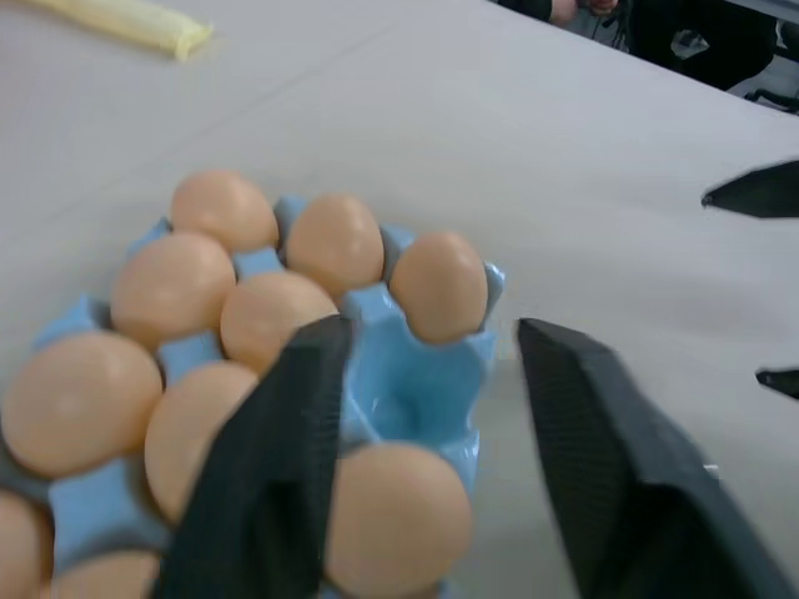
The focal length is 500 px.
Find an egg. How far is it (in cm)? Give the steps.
Position in the image: (79, 404)
Opposite edges: (55, 342), (105, 459)
Apparent size = √((105 - 55)² + (459 - 342)²) = 127 px
Physical size ≈ 3.7 cm
Distance = focal length × physical size / apparent size = 500 × 3.7 / 127 = 14.6 cm
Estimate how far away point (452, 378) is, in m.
0.178
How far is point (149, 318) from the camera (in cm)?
16.1
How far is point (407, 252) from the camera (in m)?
0.198
